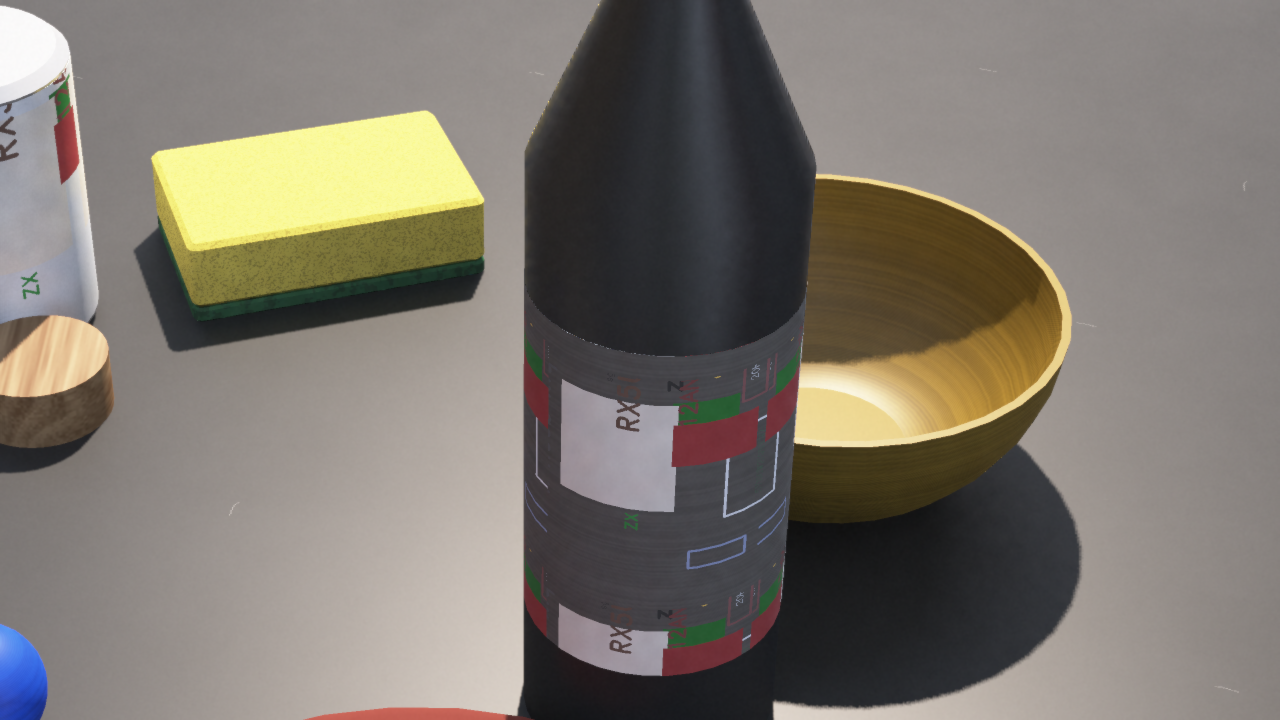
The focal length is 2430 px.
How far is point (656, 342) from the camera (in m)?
0.618
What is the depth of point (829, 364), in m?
0.869
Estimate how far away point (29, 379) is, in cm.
82.2
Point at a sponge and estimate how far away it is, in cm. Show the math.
Position in the image: (317, 214)
Endpoints: (163, 239), (476, 187)
Size in pixels = √((476 - 163)² + (239 - 187)²) = 317 px
Real size ≈ 11.9 cm
Depth = focal length · real size / size in pixels = 2430 · 11.9 / 317 = 91.2 cm
